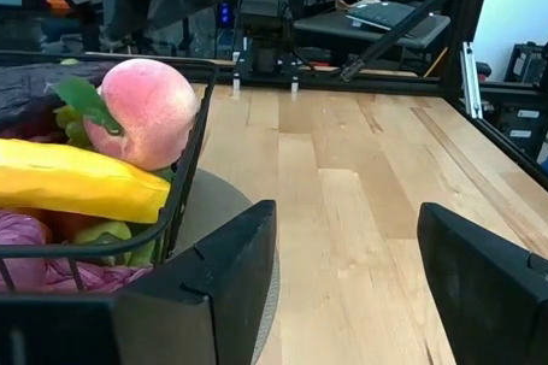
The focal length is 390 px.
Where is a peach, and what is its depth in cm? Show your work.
Pixel: (146, 92)
Endpoints: (100, 93), (188, 133)
Span in pixels = √((188 − 100)² + (133 − 93)²) = 97 px
Actual span ≈ 6.4 cm
Depth = focal length × actual span / span in pixels = 390 × 6.4 / 97 = 25.7 cm
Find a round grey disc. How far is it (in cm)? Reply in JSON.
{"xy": [218, 201], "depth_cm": 41.9}
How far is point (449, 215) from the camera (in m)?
0.093
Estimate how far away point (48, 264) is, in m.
0.201
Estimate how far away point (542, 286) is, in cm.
6.1
